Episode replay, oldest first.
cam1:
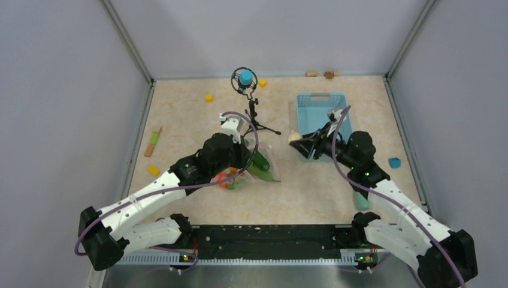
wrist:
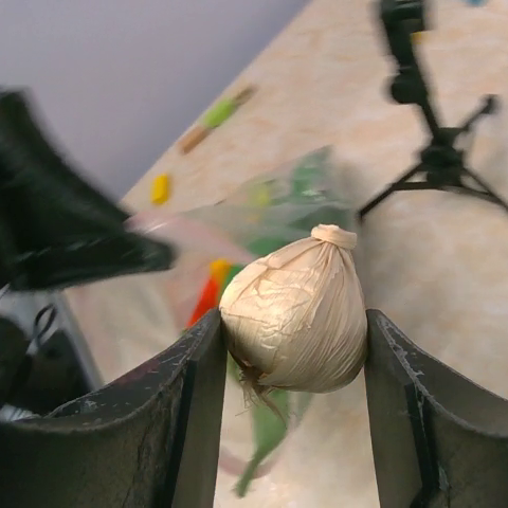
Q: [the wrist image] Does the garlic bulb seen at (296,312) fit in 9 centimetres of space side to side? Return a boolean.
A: True
